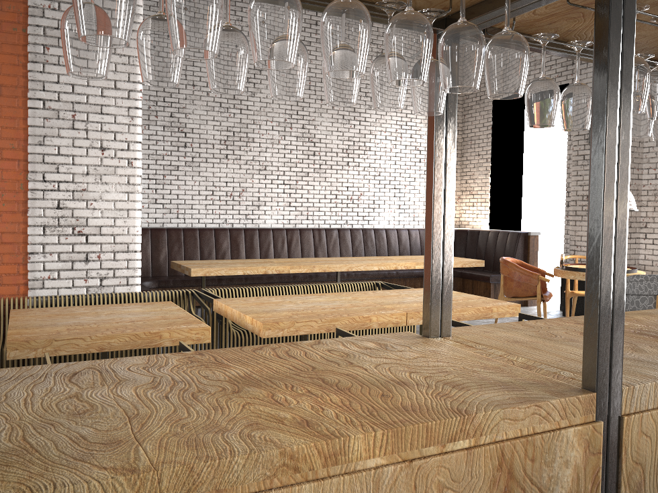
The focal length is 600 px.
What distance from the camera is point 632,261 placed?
7.69 metres

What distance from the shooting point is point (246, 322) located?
3689 millimetres

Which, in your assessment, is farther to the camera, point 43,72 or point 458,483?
point 43,72

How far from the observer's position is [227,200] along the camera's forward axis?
889 cm

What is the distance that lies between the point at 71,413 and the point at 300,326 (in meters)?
2.50

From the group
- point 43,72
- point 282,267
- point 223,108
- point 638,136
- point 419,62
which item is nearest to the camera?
point 419,62

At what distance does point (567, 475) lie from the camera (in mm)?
1229

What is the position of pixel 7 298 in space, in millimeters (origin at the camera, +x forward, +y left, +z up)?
(4404, 2385, -383)

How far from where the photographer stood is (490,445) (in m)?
1.13

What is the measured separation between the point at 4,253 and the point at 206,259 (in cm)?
383

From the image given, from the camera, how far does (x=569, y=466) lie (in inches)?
48.4

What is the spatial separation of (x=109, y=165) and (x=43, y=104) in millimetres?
645

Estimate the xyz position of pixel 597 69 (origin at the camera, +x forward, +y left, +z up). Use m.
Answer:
(1.25, -0.56, 0.37)

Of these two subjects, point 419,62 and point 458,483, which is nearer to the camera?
point 458,483

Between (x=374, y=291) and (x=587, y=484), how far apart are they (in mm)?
3649

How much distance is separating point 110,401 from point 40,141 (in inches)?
155

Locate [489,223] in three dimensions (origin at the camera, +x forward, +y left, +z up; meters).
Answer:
(11.31, -3.04, 0.43)

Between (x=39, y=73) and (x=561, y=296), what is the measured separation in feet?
24.3

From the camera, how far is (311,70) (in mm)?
9371

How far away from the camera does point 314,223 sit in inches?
376

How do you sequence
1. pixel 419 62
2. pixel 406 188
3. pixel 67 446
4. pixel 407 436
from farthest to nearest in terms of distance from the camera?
pixel 406 188, pixel 419 62, pixel 407 436, pixel 67 446

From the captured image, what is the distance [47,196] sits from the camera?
4541mm
